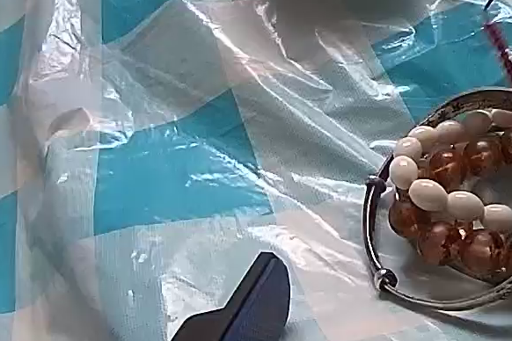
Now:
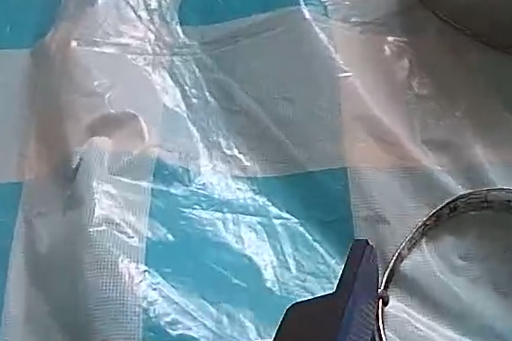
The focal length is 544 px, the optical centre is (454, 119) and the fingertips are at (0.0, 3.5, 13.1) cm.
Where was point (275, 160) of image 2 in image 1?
[184, 104]
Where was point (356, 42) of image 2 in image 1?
[229, 7]
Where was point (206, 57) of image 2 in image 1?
[126, 57]
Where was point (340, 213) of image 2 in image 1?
[233, 123]
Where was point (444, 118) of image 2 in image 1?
[302, 36]
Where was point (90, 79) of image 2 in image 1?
[45, 98]
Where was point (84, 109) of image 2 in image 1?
[45, 117]
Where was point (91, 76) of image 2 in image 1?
[46, 96]
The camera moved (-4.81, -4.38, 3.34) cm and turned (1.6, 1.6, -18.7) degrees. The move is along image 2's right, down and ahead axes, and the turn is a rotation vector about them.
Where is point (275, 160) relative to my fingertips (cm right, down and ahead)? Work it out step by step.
Same point in image 1: (184, 104)
Lens distortion: too large to triangulate
Depth ≈ 14.6 cm
Right of the camera ≈ -5.0 cm
Down from the camera ≈ 1.1 cm
Offset = (right, down, depth) − fingertips = (-5.0, 1.1, 14.6) − (0.0, 3.5, 13.1) = (-5.0, -2.4, 1.5) cm
If I closed now, would that point be between the fingertips? no
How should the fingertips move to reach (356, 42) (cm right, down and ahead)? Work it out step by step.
Same point in image 1: (229, 7)
Lens distortion: too large to triangulate
Depth ≈ 17.7 cm
Right of the camera = (x − centre x) × depth ÷ focal length = (356 − 454) × 17.7 ÷ 544 = -3.2 cm
Down from the camera = (y − centre y) × depth ÷ focal length = (42 − 119) × 17.7 ÷ 544 = -2.5 cm
Offset = (right, down, depth) − fingertips = (-3.2, -2.5, 17.7) − (0.0, 3.5, 13.1) = (-3.2, -6.0, 4.6) cm
If I closed now, would that point be between the fingertips? no
